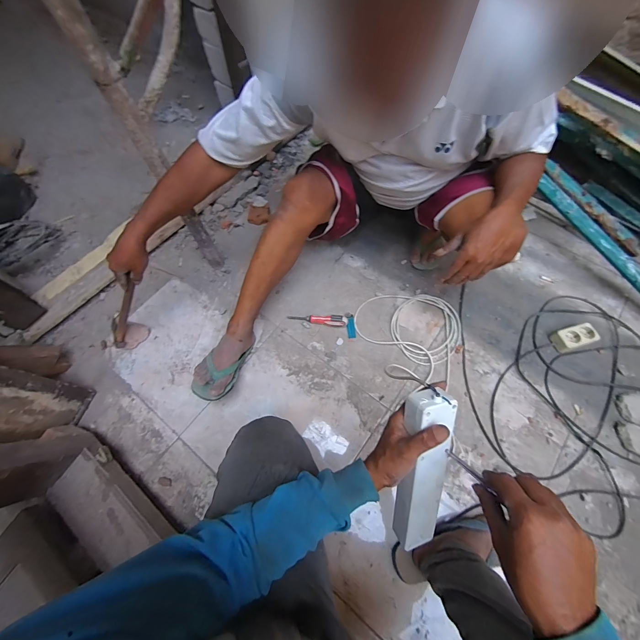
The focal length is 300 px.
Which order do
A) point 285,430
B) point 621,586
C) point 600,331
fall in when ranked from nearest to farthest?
point 285,430 → point 621,586 → point 600,331

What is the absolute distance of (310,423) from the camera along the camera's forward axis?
79.7 centimetres

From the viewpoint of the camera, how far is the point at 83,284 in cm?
92.1

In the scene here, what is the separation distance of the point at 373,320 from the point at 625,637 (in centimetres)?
85.3

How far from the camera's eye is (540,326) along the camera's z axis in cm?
87.6

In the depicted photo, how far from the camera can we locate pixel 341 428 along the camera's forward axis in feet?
2.591

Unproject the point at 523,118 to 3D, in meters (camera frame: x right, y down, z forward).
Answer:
(0.374, -0.370, 0.548)

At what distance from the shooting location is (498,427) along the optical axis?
2.536 feet

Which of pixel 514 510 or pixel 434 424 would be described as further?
pixel 434 424

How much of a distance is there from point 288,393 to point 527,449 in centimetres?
63.2

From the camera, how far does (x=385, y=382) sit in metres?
0.833

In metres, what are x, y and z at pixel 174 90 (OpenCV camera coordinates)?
(-0.681, -1.072, 1.395)

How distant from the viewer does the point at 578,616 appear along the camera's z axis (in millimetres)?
247

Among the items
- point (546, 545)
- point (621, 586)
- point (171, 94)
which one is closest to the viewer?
point (546, 545)

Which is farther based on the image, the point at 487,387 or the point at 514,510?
the point at 487,387

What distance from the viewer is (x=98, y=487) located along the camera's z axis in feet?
2.186

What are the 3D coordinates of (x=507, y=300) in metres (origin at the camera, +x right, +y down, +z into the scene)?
(0.576, -0.060, 0.918)

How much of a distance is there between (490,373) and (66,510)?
1093 mm

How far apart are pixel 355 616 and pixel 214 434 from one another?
1.674ft

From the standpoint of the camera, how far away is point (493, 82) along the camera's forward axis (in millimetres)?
500

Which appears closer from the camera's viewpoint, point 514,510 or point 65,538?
point 514,510

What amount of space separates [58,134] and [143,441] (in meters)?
1.267

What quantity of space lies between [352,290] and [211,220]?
576mm
